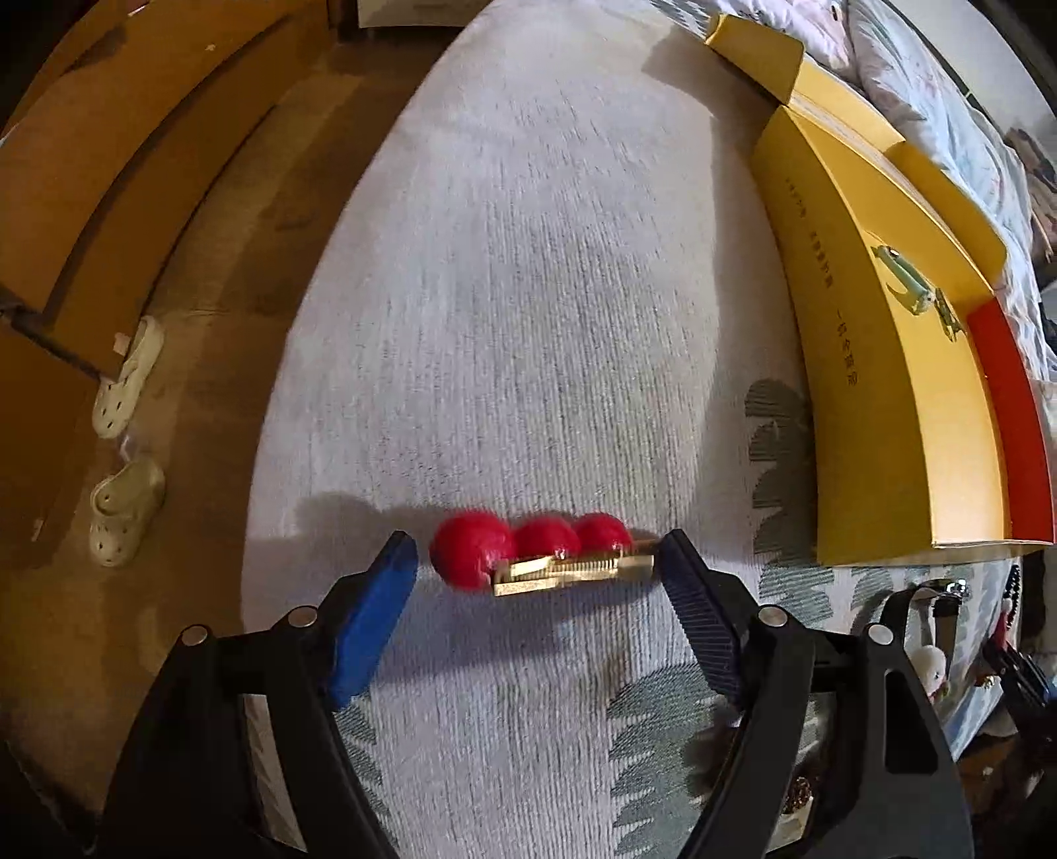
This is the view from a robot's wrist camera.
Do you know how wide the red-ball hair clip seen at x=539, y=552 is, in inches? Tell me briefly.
The red-ball hair clip seen at x=539, y=552 has a width of 0.8in.
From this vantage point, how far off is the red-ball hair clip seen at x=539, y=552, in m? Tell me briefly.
Along the camera's viewing axis, the red-ball hair clip seen at x=539, y=552 is 0.107m out.
